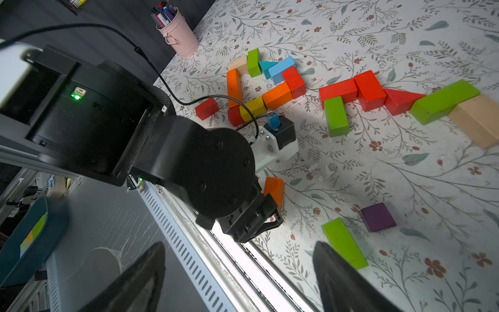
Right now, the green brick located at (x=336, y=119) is 11.3 inches from the gripper tips.
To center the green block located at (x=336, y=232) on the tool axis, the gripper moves 5.2 inches to the right and 4.6 inches down.
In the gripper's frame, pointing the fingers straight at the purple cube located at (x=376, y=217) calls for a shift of 7.1 inches to the right and 3.5 inches down.
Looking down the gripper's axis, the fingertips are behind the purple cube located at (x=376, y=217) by 4.5 inches.
